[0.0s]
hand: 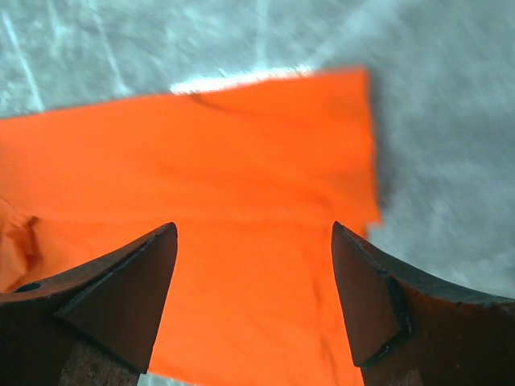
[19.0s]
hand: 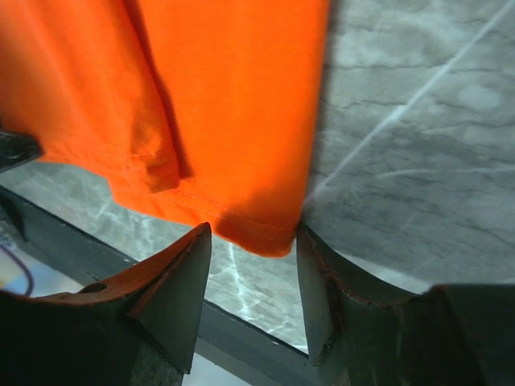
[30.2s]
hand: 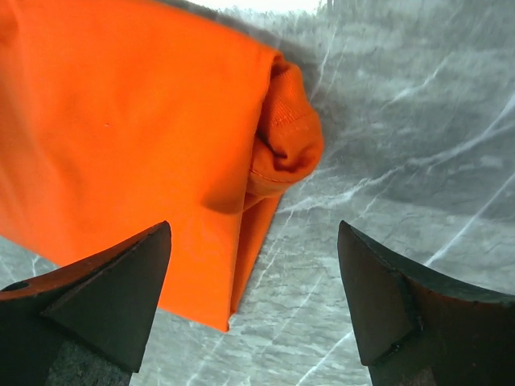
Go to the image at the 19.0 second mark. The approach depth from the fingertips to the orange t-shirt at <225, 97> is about 19 mm.
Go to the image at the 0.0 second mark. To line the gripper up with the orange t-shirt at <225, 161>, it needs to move 27 mm to the left.
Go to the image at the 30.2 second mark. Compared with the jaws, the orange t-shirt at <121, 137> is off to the left.
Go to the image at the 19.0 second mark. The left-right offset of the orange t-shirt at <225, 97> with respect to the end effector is 9 mm to the left.
